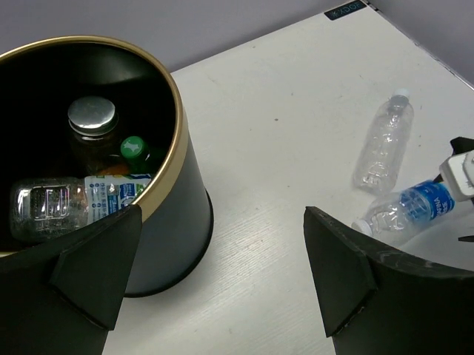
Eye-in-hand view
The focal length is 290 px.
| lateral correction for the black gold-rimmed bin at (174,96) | left |
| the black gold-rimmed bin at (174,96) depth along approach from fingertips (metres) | 0.137 |
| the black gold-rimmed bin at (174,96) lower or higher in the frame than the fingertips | higher |
